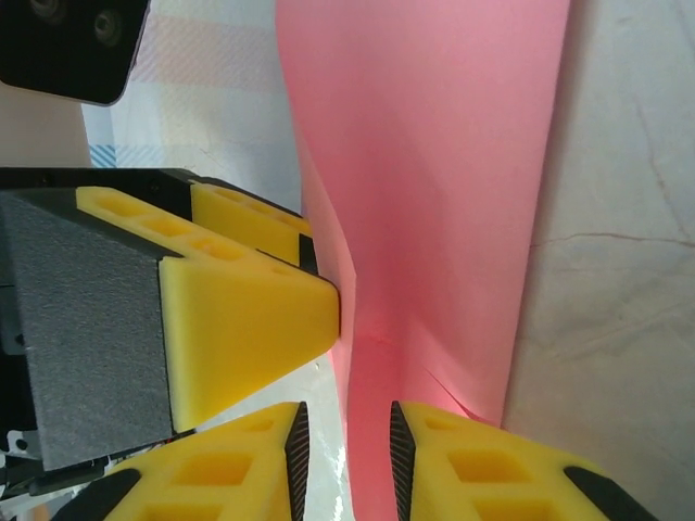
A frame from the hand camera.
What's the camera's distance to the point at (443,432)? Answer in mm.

74 millimeters

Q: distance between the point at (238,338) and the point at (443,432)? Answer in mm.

42 millimeters

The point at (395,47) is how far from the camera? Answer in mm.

105 millimeters

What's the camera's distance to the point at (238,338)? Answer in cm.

8.5 centimeters

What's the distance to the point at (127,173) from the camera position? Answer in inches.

5.3 inches

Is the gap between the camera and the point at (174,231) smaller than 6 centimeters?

no

